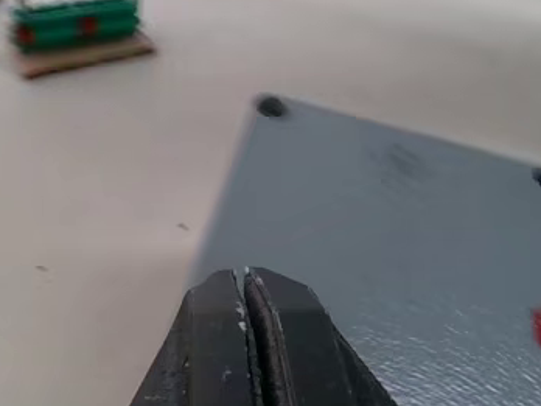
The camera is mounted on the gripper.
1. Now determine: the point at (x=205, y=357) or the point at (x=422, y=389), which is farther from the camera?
The point at (x=422, y=389).
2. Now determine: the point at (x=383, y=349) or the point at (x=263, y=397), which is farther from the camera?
The point at (x=383, y=349).
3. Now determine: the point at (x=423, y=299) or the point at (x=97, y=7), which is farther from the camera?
The point at (x=97, y=7).
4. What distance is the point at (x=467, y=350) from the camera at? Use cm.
Approximately 11.0 cm.
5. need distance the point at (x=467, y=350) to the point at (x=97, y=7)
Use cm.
Approximately 17.5 cm.
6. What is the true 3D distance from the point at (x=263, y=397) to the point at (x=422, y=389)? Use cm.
Approximately 4.4 cm.
